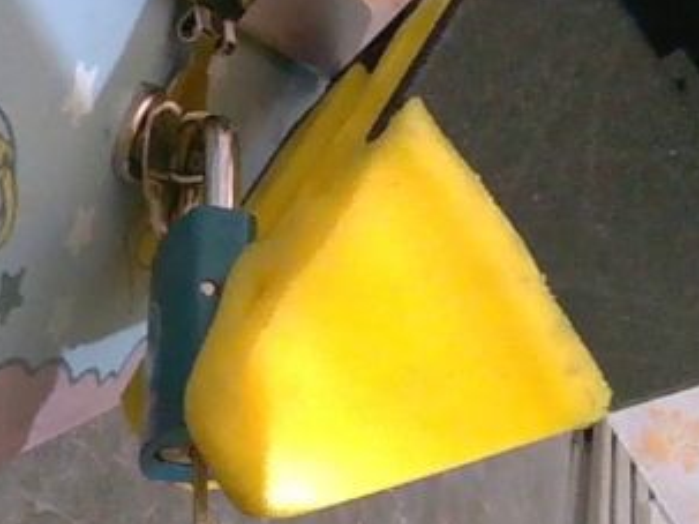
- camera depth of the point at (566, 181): 0.096 m
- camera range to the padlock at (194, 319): 0.093 m
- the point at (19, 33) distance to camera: 0.079 m
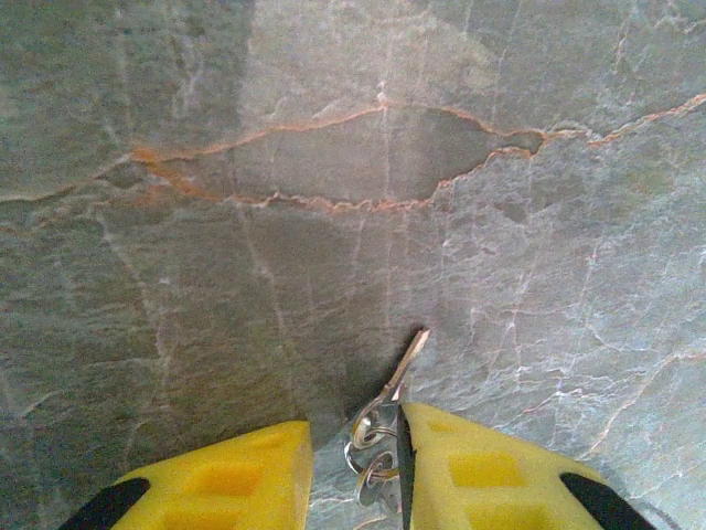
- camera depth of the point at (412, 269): 0.086 m
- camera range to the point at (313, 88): 0.064 m
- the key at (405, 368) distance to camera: 0.095 m
